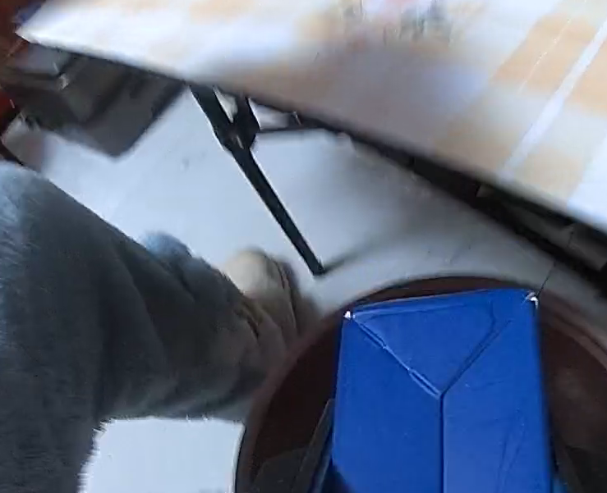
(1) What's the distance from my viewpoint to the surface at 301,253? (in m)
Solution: 0.710 meters.
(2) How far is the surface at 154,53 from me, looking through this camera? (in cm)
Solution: 28.1 centimeters.
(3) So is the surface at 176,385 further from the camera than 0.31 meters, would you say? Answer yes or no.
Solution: Yes.
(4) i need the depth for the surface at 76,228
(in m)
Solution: 0.341 meters.
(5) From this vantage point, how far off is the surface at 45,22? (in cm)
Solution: 45.4 centimeters.
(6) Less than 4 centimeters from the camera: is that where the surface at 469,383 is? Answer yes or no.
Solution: No.
